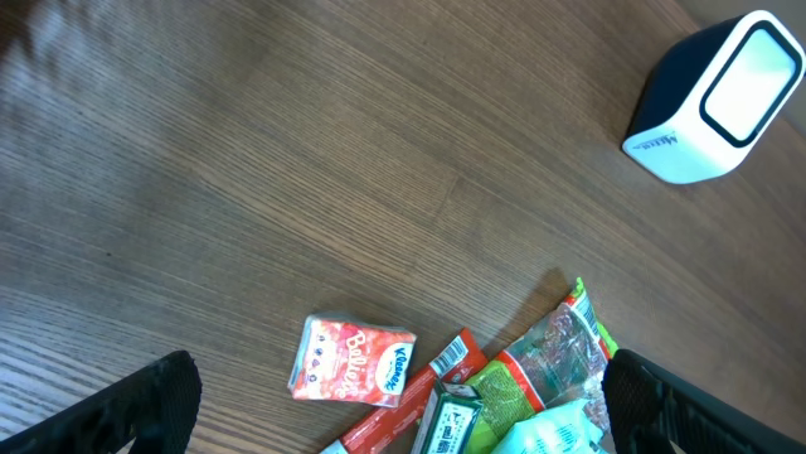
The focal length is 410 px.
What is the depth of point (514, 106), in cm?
34.2
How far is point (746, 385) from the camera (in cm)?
45.5
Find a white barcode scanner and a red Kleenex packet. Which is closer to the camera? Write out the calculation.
White barcode scanner: at (723, 81), depth: about 32.4 cm
Red Kleenex packet: at (354, 355), depth: about 26.1 cm
Depths: 26.1 < 32.4
Closer to the camera: red Kleenex packet
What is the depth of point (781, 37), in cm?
32.7
